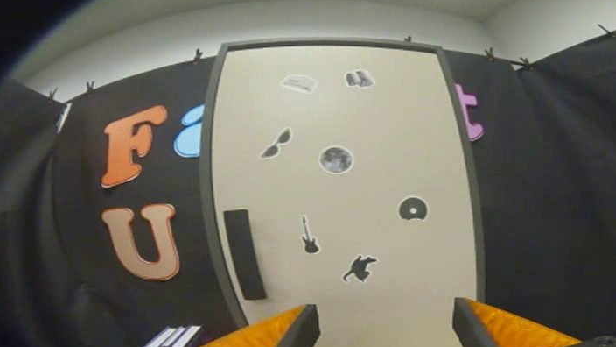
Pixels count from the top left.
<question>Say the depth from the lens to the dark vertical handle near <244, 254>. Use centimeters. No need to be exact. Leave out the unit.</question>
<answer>34</answer>
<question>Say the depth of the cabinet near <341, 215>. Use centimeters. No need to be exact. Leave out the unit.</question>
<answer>38</answer>
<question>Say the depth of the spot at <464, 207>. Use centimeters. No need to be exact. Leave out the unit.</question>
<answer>38</answer>
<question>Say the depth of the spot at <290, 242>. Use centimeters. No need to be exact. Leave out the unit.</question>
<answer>37</answer>
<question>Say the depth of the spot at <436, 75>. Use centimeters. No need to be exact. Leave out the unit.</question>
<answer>43</answer>
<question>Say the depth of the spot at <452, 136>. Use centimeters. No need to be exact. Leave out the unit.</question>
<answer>40</answer>
